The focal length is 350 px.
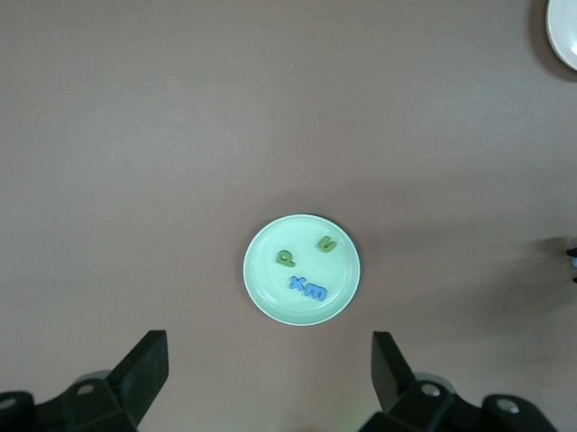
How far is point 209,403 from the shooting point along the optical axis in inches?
26.64

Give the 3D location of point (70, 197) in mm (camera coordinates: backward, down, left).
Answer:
(-607, -39, 386)

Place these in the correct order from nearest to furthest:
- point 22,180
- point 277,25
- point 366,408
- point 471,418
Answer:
point 471,418 < point 277,25 < point 22,180 < point 366,408

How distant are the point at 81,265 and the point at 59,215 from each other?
3.79 inches

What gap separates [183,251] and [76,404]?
0.54 metres

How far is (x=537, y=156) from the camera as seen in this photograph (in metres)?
0.58

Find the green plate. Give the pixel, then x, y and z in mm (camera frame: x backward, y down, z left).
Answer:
[270, 292], at (-628, 132, 37)

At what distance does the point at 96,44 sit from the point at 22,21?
0.384ft

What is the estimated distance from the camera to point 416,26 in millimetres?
551

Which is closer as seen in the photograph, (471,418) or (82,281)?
(471,418)

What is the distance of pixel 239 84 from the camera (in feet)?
1.87

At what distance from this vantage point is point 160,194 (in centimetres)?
60.5

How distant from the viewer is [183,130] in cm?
58.5

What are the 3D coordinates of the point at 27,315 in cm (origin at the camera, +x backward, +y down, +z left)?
(-64.8, 17.9, 49.4)

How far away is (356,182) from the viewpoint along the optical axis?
596 mm

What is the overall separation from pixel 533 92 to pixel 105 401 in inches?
27.51

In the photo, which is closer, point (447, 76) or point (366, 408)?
point (447, 76)

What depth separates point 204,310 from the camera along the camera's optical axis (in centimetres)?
64.2
